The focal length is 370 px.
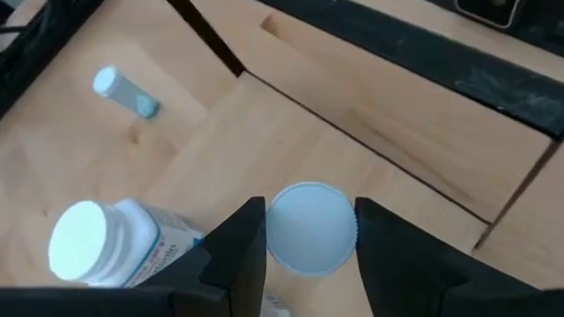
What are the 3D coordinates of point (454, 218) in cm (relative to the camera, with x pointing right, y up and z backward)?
(9.0, -3.1, -19.3)

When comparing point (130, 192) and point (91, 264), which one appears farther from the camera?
point (130, 192)

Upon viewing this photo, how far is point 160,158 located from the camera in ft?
1.139

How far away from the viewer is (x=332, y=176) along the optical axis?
22.7 centimetres

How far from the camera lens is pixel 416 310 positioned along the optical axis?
68 millimetres

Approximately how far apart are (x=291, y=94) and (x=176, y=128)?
15.4 cm

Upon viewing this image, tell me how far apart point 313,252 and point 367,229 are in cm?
1.6

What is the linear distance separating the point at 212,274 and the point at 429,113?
0.077 metres

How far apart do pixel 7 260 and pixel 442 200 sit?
43.0 centimetres

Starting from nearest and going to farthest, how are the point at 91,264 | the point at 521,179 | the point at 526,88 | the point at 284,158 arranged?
1. the point at 526,88
2. the point at 521,179
3. the point at 91,264
4. the point at 284,158

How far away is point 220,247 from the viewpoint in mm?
74

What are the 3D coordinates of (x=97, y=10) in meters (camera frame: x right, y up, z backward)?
(-0.248, 0.198, -0.480)

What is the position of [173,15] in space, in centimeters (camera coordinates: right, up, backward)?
(-12.5, 16.5, -41.5)

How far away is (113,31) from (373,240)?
1.531 ft

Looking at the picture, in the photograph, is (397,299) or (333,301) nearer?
(397,299)

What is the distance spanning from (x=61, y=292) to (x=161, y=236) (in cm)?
17.2

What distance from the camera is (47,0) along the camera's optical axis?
0.457 metres

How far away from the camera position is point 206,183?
0.261 m

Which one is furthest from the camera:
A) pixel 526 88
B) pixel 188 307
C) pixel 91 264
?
pixel 91 264

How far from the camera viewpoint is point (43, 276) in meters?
0.353

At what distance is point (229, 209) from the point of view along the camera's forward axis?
24.7 centimetres

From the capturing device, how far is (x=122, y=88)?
329mm

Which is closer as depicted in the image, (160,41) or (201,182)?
(201,182)
